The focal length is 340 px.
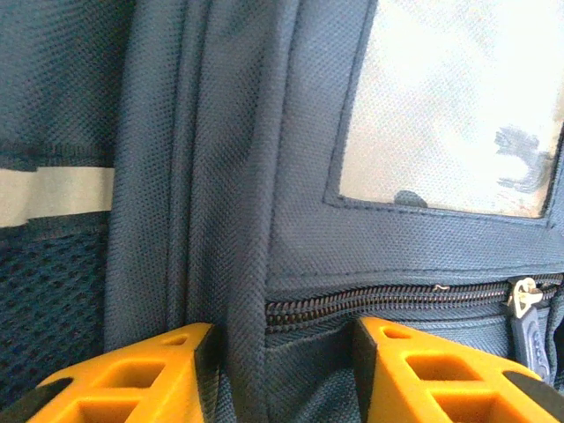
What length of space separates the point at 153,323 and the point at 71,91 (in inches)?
2.47

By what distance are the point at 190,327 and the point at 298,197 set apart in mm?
42

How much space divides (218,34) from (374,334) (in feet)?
0.265

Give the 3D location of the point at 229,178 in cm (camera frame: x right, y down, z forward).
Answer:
(-1.2, -0.8, 8.6)

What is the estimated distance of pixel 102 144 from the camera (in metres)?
0.090

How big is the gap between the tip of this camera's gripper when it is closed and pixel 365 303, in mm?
25

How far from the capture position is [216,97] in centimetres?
8.5

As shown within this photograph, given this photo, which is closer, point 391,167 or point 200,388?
point 200,388

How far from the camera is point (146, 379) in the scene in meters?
0.073

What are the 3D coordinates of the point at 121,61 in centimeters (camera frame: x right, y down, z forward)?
(-4.3, -4.0, 9.3)

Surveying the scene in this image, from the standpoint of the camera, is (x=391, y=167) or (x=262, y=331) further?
(x=391, y=167)

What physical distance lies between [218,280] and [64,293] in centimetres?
3.8

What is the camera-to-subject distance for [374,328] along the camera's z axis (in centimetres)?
8.2

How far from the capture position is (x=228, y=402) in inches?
3.37

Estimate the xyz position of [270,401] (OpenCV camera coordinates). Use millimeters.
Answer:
(-2, 47, 83)

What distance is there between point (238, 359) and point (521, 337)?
108mm

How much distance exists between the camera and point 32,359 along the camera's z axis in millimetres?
81

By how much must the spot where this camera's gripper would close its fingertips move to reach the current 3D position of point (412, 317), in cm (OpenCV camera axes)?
(4.1, -0.1, 1.1)

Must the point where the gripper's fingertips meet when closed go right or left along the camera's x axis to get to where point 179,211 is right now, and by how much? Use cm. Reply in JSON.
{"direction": "left", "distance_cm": 2.6}

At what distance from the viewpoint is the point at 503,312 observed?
0.415 feet

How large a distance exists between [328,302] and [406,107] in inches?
2.50

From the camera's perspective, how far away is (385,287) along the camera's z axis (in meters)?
0.102

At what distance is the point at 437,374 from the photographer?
2.87 inches

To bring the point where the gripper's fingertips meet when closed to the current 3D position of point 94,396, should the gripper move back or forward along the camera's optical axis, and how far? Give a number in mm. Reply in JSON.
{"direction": "back", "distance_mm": 35}
